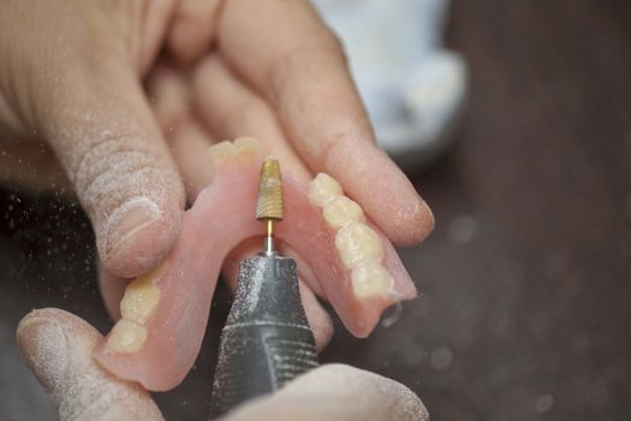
Grasp planning: width of the denture (cm)? Answer: 6.4 centimeters
I'd like to know the width of the artificial tooth at (141, 297). Report lengths in cm. Answer: 0.7 centimeters
